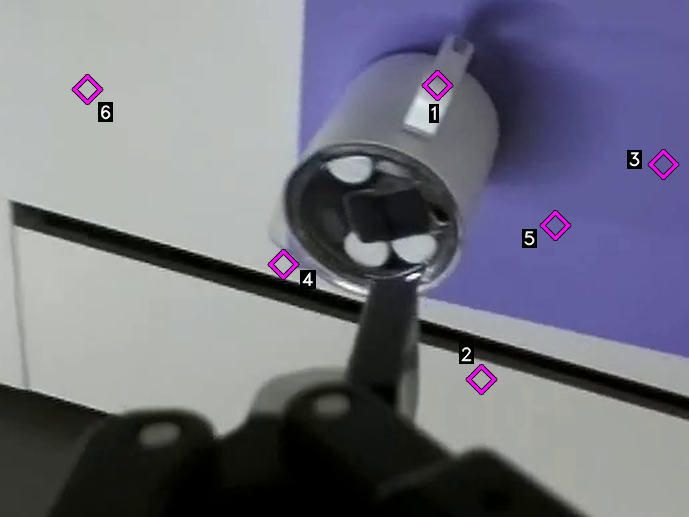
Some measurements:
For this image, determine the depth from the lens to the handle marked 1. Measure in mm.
~416 mm.

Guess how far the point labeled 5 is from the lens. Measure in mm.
~535 mm.

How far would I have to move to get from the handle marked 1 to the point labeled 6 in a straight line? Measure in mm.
~243 mm.

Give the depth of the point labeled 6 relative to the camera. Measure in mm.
~575 mm.

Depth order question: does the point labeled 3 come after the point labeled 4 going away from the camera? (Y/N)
N.

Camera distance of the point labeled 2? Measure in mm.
~622 mm.

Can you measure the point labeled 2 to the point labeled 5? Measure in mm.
~132 mm.

